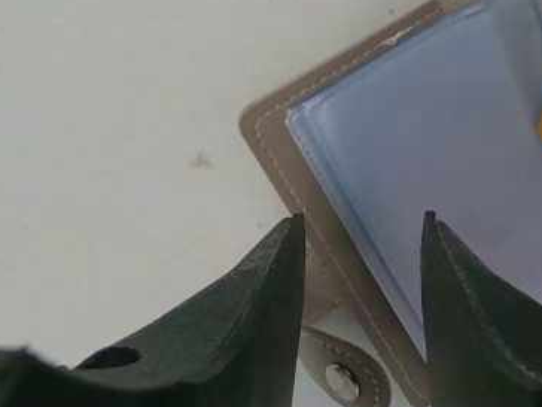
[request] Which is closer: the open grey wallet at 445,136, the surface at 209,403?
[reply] The surface at 209,403.
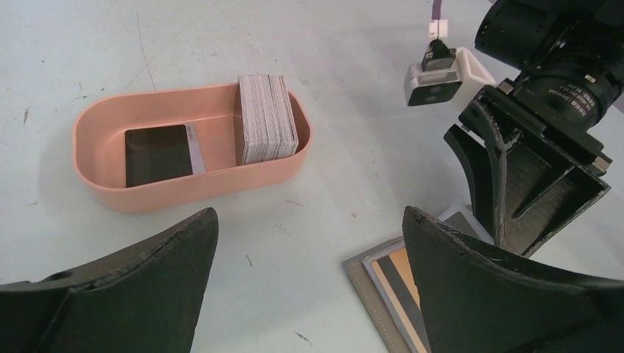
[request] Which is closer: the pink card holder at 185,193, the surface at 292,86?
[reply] The pink card holder at 185,193.
